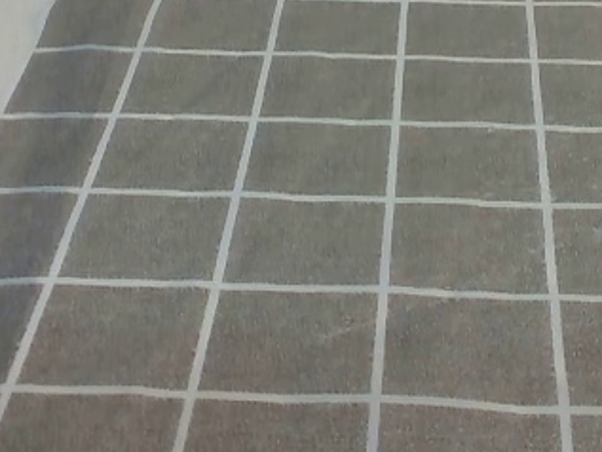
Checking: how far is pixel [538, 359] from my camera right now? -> about 32.8 centimetres
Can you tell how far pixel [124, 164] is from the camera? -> about 40.2 centimetres
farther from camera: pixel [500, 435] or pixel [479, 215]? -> pixel [479, 215]
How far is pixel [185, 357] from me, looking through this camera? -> about 33.5 centimetres
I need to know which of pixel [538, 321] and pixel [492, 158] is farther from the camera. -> pixel [492, 158]
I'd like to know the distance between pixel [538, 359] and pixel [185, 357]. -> about 10.1 centimetres
